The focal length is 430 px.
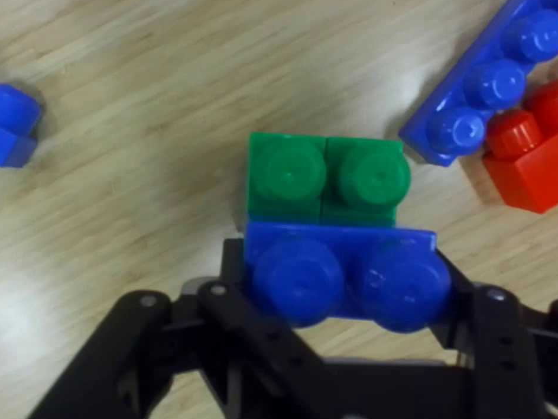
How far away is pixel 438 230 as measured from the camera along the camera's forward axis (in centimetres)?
29.5

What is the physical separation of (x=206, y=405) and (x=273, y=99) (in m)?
0.207

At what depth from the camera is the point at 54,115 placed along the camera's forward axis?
244 millimetres

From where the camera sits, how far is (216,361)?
0.118m

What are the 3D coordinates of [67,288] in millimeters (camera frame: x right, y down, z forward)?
(-132, 49, 263)

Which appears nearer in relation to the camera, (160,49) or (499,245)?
(160,49)

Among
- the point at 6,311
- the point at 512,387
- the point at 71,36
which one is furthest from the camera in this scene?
the point at 6,311

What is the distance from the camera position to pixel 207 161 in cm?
25.9

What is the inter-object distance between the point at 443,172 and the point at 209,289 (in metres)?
0.213

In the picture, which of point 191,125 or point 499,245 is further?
point 499,245

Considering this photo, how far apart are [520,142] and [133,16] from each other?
229mm

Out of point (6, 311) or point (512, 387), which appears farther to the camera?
point (6, 311)

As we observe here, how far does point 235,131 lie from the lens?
258 mm

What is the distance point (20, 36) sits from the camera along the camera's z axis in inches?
9.22

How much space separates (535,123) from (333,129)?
114mm

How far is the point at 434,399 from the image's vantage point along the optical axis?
0.088 metres

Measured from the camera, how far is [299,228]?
15.1 cm

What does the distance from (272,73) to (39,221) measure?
16.6 centimetres

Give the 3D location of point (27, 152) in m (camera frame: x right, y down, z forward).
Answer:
(-0.144, -0.033, 0.240)

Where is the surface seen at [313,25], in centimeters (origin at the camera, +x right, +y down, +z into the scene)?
(2.0, -10.6, 25.3)

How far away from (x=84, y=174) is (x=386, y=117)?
0.186m

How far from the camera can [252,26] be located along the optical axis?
9.72 inches

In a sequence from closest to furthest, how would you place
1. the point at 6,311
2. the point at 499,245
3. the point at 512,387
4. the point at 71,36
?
the point at 512,387 < the point at 71,36 < the point at 6,311 < the point at 499,245
